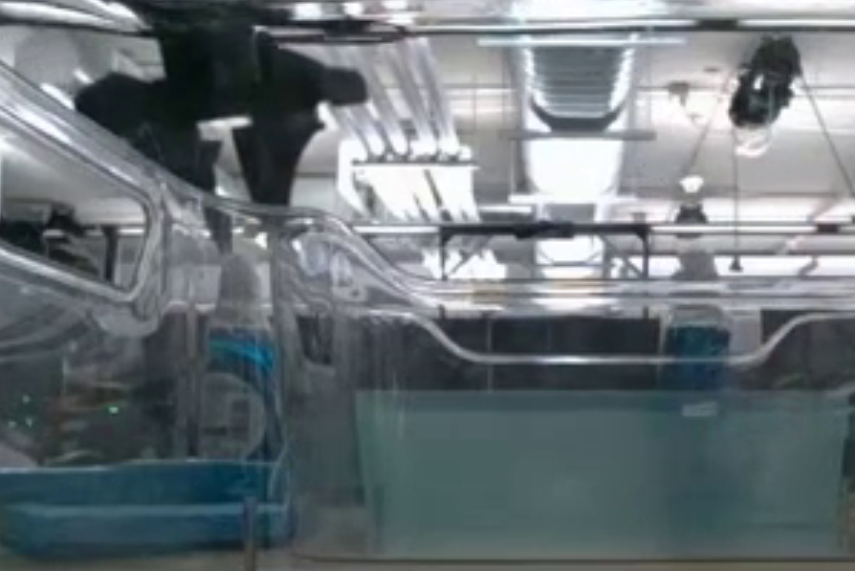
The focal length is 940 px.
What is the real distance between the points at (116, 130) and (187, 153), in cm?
4.2
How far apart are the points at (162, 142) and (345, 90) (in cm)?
12.5
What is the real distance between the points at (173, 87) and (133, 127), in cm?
4.8
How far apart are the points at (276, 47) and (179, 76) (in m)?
0.064
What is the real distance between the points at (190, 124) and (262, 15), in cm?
8.3
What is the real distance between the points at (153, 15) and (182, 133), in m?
0.073
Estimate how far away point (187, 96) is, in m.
0.579
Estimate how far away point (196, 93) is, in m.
0.586
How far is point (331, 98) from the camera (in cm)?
52.5
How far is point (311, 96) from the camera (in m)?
0.517
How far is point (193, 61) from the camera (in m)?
0.544
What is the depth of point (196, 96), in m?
0.586
